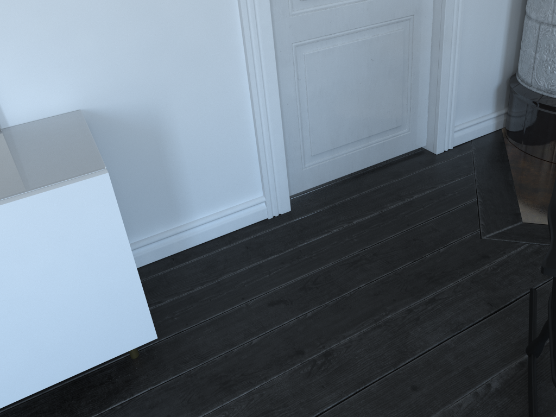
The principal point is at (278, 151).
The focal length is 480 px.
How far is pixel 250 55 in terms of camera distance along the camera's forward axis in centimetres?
190

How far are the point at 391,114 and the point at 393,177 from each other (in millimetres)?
330

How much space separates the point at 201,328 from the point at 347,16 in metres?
1.43

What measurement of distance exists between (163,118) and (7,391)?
3.30ft

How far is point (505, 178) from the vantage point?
2.37 metres

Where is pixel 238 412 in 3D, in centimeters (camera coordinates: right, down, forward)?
(-12, 76, 140)

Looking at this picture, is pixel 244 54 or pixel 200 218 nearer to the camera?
pixel 244 54

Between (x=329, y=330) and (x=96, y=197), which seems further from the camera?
(x=329, y=330)

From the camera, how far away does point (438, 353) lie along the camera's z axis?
4.96 feet

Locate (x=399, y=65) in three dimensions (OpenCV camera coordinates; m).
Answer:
(0.61, -0.43, 2.39)

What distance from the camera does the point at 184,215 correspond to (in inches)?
81.2

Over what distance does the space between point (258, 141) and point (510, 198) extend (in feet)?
3.93

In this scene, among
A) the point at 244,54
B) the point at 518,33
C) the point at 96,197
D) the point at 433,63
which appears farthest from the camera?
the point at 518,33

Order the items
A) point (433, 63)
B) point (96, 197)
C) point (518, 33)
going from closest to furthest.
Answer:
point (96, 197)
point (433, 63)
point (518, 33)

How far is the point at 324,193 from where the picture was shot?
241 centimetres

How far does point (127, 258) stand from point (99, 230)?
0.42 feet

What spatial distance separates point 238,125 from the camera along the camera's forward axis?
6.64 feet

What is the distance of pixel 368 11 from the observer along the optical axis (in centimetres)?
218

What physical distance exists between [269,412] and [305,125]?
4.10ft

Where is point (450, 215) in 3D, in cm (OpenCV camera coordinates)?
(77, 29, 214)

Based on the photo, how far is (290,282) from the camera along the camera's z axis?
6.13 ft

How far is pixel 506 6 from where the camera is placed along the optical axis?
251 cm

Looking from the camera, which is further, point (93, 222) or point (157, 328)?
point (157, 328)
